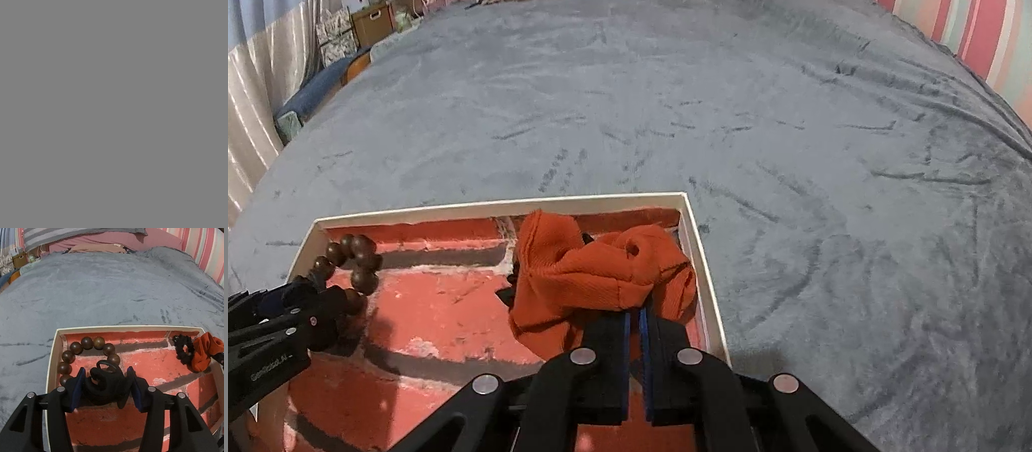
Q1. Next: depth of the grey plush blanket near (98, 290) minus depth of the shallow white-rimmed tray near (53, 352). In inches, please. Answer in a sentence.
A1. The grey plush blanket near (98, 290) sits 6.6 inches further back.

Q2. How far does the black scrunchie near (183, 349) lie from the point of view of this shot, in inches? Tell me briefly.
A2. Roughly 7.7 inches from the viewpoint.

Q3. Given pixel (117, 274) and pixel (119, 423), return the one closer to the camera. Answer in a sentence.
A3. It's pixel (119, 423).

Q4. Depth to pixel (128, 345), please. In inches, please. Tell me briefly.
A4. 7.4 inches from the camera.

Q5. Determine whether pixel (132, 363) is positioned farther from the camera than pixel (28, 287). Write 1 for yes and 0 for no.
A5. 0

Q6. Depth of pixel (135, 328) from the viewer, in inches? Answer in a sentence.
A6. It's 7.0 inches away.

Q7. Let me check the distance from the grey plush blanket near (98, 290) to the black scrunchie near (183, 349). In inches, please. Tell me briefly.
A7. Looks like 11.1 inches.

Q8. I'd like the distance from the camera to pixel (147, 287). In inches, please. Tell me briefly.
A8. Estimated at 13.8 inches.

